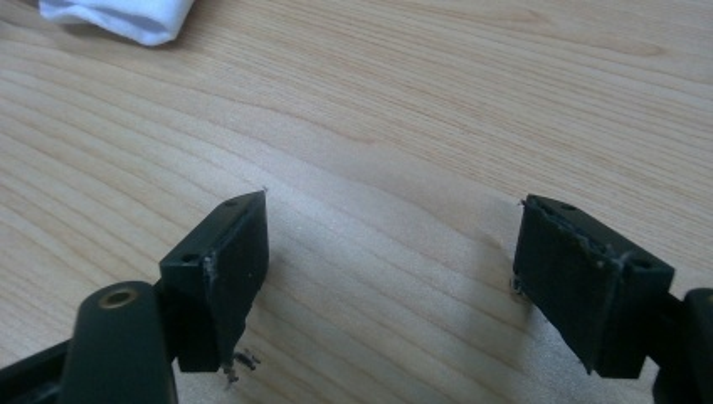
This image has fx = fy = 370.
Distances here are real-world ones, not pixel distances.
range the spot at [619, 194] to the spot at [377, 90] ... 9.0 centimeters
farthest of the spot at [619, 194] and the spot at [377, 90] ... The spot at [377, 90]
camera-nearest of the spot at [591, 49] and the spot at [163, 228] ... The spot at [163, 228]
